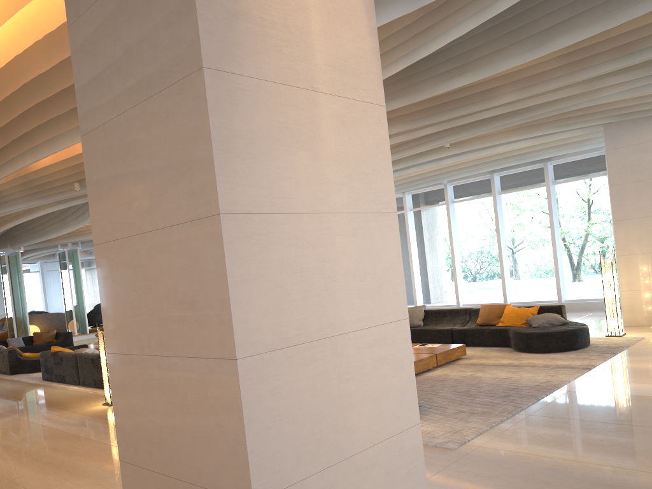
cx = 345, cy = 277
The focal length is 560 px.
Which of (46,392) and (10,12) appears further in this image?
(46,392)

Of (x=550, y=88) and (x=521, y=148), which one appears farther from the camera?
(x=521, y=148)

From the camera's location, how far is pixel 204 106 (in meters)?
2.41

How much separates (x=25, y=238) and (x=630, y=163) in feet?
57.7

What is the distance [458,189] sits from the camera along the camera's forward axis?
1505 centimetres

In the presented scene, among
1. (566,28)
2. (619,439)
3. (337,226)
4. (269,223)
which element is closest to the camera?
(269,223)

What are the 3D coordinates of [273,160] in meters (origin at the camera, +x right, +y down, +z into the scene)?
(-0.34, -0.54, 2.64)

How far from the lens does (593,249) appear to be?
1285 centimetres

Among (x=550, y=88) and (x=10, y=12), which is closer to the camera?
(x=10, y=12)

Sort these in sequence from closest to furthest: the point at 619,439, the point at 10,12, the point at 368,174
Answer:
the point at 368,174
the point at 619,439
the point at 10,12

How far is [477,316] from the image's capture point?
33.3 ft

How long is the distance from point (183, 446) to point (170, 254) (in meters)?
0.94

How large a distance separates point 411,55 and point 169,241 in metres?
3.77

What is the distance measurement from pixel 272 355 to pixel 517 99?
19.7 ft

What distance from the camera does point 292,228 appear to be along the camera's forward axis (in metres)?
2.70

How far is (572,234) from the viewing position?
13.1 metres

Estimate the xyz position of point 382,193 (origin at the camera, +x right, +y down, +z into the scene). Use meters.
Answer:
(0.21, -0.48, 3.23)

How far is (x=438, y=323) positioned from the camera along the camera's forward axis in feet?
34.7

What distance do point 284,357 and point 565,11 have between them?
4.55m

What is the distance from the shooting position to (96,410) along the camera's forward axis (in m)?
7.84

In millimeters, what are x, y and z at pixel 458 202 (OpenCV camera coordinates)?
(3025, -1986, 15088)

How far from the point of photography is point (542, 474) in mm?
3952

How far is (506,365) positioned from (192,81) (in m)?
6.30
